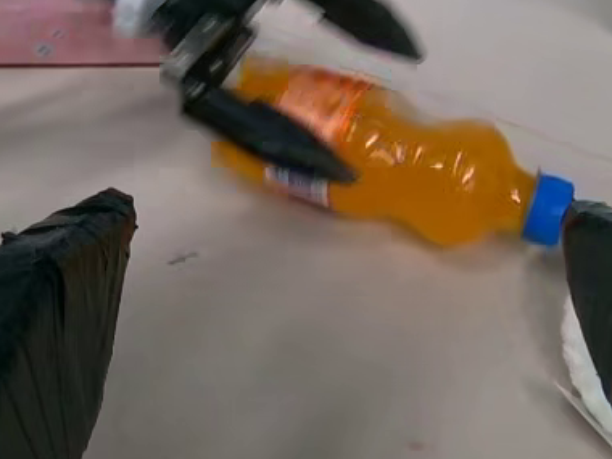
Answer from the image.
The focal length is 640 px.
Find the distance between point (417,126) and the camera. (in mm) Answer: 264 mm.
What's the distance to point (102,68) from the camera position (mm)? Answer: 385 mm.
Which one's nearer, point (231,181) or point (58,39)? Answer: Point (231,181).
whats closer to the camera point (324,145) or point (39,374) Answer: Point (39,374).
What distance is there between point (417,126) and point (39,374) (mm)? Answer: 219 mm.
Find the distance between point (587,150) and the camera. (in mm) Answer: 331 mm.
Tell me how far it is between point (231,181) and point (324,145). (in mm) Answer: 56 mm.
